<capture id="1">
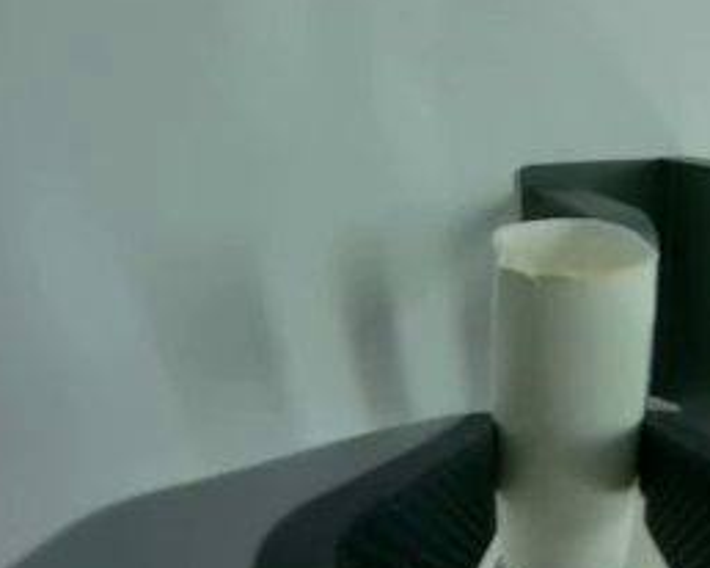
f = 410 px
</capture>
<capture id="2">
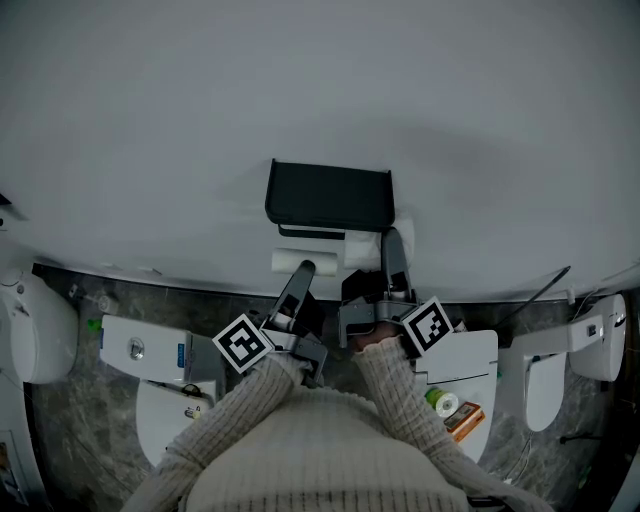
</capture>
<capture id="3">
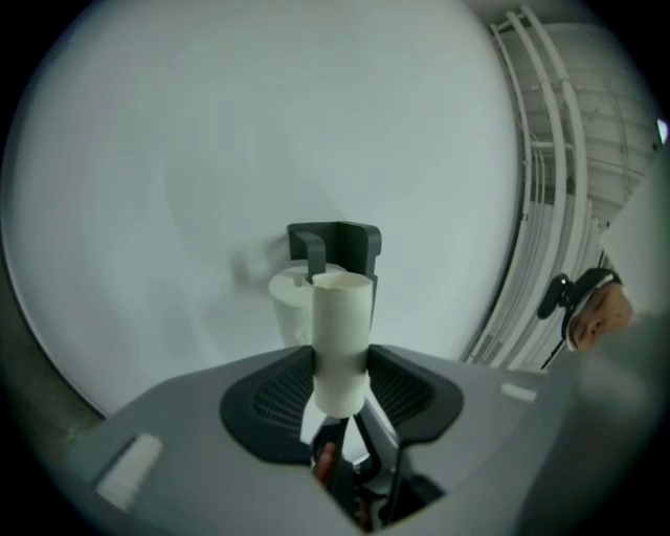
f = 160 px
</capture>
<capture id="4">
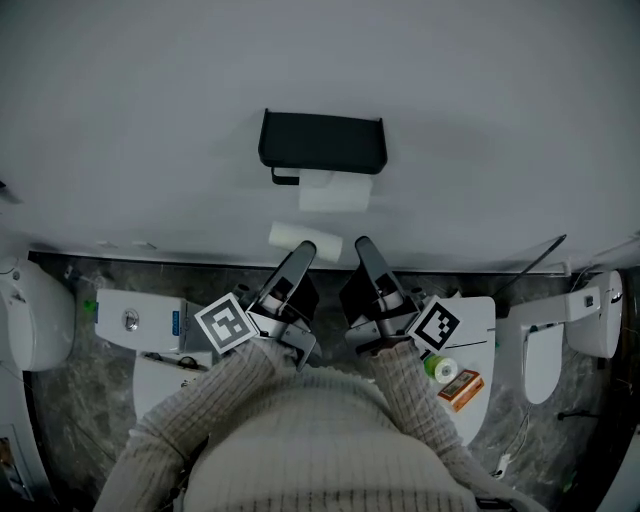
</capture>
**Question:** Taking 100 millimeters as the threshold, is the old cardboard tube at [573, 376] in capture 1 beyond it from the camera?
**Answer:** No.

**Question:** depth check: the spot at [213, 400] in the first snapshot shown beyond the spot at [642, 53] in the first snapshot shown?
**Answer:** Yes.

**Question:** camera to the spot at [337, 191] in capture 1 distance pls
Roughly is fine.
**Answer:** 196 millimeters.

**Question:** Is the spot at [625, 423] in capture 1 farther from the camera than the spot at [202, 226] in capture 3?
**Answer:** No.

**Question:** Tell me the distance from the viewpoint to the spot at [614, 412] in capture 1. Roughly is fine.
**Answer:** 77 millimeters.

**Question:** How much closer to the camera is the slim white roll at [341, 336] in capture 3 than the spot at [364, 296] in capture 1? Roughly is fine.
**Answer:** 125 millimeters.

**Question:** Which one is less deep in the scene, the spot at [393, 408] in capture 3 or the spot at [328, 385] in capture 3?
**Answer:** The spot at [393, 408] in capture 3.

